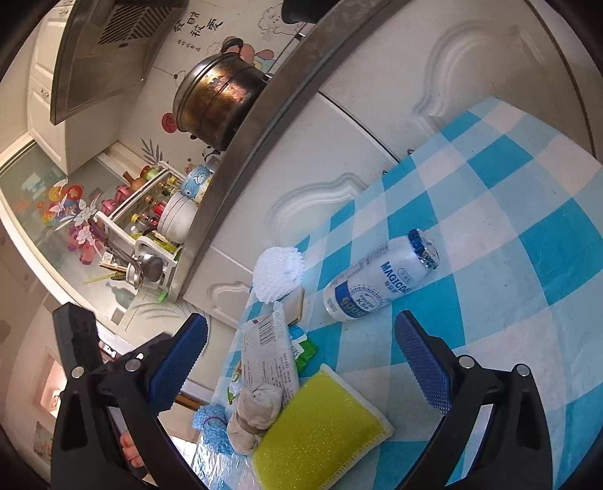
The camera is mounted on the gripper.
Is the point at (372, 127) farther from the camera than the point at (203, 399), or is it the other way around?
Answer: the point at (203, 399)
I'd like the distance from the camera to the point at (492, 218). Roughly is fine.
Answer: 5 in
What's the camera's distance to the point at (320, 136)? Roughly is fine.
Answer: 12 in
